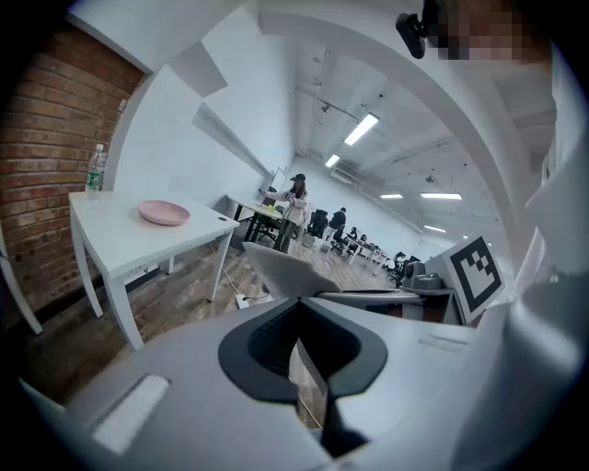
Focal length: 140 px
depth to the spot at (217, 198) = 188 centimeters.
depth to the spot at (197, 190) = 138 centimeters.
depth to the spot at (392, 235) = 509 centimeters.
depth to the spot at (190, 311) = 83 centimeters.
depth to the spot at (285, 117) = 242 centimeters.
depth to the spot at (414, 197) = 450 centimeters.
